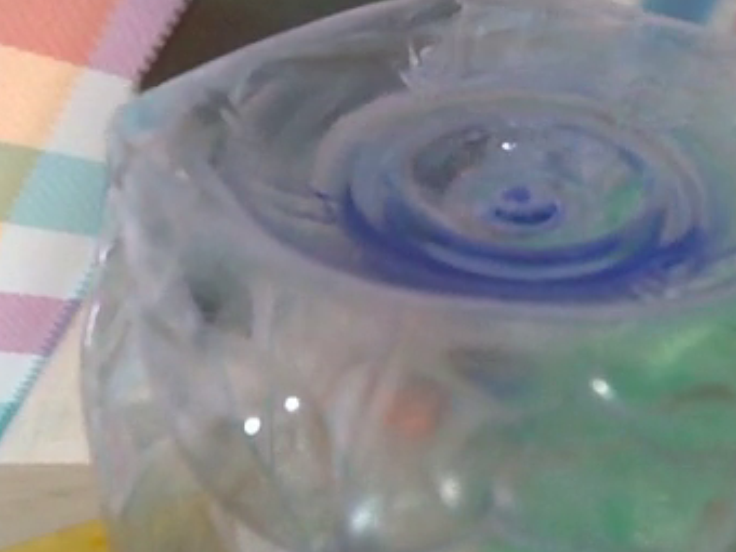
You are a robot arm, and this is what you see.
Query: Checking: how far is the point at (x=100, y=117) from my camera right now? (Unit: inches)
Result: Roughly 27 inches
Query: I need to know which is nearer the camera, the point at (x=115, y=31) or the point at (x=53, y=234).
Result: The point at (x=115, y=31)
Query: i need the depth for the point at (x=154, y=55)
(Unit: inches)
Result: Roughly 23 inches
